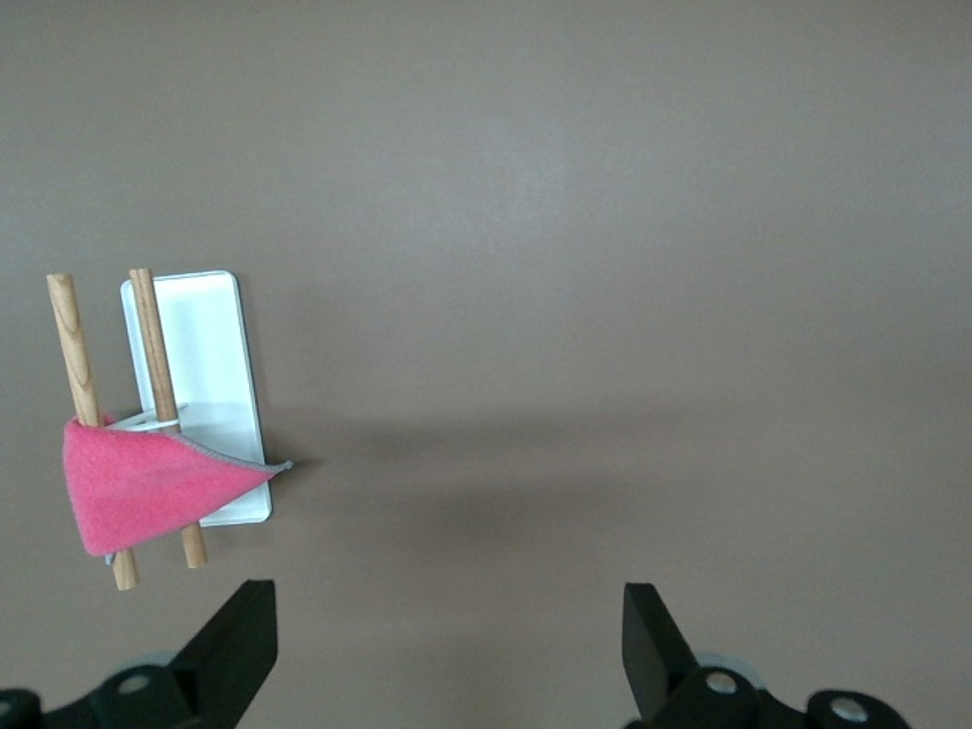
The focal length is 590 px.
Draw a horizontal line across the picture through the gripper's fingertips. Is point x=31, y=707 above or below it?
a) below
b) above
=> a
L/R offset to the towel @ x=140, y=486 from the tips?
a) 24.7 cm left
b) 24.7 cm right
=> a
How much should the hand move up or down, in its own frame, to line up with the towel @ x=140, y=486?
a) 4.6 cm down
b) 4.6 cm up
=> a
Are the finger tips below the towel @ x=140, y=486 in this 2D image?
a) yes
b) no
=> a
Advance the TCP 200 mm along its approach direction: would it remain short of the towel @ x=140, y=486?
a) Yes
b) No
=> a
